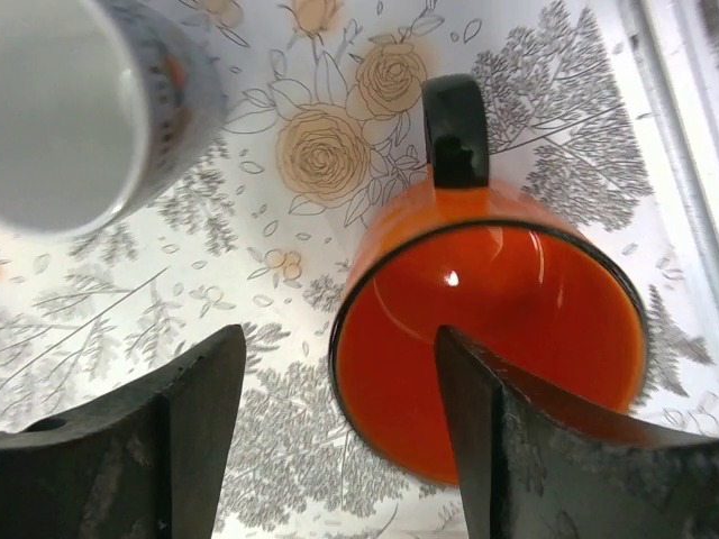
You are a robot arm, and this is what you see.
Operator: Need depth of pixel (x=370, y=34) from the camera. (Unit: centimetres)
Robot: Its depth is about 18.5 cm.
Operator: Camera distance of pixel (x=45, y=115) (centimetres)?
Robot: Roughly 15.6 cm from the viewpoint.
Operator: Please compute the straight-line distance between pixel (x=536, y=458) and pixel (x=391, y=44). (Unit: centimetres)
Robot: Just about 16.1 cm.
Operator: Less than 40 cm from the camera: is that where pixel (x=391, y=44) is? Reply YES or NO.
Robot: YES
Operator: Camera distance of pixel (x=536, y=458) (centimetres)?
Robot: That's 7.3 cm.
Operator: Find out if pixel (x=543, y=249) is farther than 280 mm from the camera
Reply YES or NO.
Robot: NO
